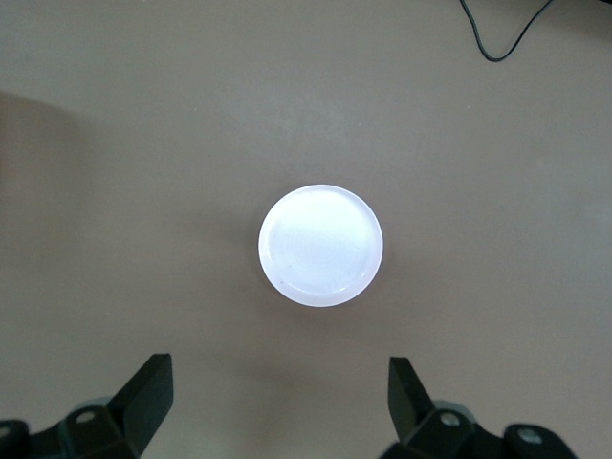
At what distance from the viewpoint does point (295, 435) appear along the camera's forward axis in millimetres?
617

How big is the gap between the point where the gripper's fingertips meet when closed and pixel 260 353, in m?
0.458

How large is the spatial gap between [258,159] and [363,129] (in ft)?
0.527

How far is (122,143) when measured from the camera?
0.547 meters

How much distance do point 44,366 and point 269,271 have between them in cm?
41.1

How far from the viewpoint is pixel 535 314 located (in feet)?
1.910

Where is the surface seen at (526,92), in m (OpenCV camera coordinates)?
(0.316, -0.201, 0.531)

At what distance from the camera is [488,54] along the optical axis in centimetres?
52.3

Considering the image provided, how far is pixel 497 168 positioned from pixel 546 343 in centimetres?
29.5

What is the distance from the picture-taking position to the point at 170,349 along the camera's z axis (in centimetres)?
59.6

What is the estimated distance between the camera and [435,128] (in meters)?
0.540

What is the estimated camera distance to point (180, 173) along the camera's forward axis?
1.814 ft

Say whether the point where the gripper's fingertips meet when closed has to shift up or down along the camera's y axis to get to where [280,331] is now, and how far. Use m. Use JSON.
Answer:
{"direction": "down", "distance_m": 0.100}

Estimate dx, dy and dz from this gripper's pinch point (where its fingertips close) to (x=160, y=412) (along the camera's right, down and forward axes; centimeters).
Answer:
(-4.4, 0.8, -2.7)

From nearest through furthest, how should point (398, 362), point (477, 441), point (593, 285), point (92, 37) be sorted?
point (477, 441), point (398, 362), point (92, 37), point (593, 285)

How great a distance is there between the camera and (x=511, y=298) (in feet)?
1.898

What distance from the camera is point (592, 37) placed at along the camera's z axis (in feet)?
1.703

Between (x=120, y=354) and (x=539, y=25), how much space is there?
80.5 cm

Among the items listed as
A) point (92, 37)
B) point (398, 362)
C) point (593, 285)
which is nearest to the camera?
point (398, 362)

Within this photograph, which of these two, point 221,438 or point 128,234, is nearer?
point 128,234

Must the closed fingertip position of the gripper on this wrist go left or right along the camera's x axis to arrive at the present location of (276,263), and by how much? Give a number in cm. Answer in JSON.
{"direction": "left", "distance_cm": 3.7}

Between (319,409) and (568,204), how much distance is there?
0.507 metres

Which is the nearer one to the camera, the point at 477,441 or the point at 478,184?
the point at 477,441

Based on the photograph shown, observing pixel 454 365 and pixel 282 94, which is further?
pixel 454 365

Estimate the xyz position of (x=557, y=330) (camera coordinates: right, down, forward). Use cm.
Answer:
(39.8, 15.9, 58.6)

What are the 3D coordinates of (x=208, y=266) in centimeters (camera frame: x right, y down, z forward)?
(-15.4, 5.5, 57.4)

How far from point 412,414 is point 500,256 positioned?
52.5 centimetres
